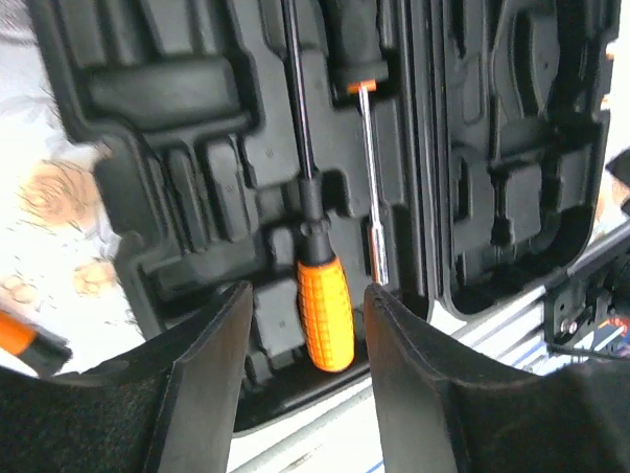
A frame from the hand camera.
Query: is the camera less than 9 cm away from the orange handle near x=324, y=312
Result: no
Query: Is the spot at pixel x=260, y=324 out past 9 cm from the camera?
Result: yes
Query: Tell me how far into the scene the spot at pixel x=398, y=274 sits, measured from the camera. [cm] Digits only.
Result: 22.5
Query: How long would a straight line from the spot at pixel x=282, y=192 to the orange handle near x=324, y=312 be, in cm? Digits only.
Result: 6.2
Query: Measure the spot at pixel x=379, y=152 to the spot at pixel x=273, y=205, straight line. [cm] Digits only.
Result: 5.8
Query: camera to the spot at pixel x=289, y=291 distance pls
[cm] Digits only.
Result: 19.0
